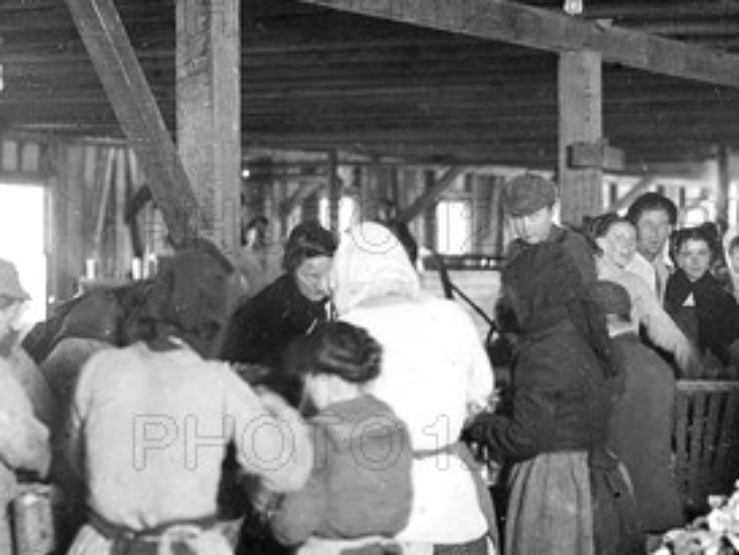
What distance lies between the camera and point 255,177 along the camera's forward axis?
25.5m

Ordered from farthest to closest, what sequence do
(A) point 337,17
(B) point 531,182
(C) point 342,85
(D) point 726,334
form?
1. (C) point 342,85
2. (A) point 337,17
3. (D) point 726,334
4. (B) point 531,182

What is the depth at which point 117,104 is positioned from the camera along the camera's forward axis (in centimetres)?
711

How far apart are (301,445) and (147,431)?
48 centimetres

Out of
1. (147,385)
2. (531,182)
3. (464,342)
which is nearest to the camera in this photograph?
(147,385)

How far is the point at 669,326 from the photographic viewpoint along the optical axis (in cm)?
750

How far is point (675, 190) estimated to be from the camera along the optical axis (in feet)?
111

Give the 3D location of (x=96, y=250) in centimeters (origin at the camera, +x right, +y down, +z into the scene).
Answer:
(-412, -40, 2441)

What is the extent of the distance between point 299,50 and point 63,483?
7.80 m

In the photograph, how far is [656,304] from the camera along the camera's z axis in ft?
24.8

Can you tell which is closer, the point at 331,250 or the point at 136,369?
the point at 136,369

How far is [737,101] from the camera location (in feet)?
56.1

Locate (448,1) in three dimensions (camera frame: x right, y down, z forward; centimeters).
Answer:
(45, -158, 931)

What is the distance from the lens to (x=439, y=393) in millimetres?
5302

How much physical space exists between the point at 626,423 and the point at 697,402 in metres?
1.02

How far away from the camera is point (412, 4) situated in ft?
29.5

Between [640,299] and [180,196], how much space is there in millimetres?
2179

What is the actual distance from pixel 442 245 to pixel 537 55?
59.4ft

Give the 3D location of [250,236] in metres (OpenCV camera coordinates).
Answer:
(-1.60, -0.54, 21.73)

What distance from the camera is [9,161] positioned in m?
23.0

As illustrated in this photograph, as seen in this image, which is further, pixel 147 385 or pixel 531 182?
pixel 531 182

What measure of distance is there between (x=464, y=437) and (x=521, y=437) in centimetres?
43

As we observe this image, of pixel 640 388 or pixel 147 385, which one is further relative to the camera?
pixel 640 388
